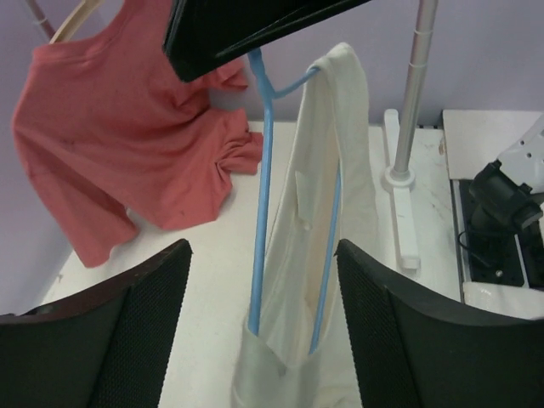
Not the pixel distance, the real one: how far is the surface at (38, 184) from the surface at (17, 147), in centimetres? 5.4 centimeters
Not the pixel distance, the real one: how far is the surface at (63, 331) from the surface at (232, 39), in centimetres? 9.9 centimeters
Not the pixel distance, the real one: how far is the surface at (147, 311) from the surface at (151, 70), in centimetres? 58.9 centimeters
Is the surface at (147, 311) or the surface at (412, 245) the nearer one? The surface at (147, 311)
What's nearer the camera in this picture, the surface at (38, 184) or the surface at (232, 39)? The surface at (232, 39)
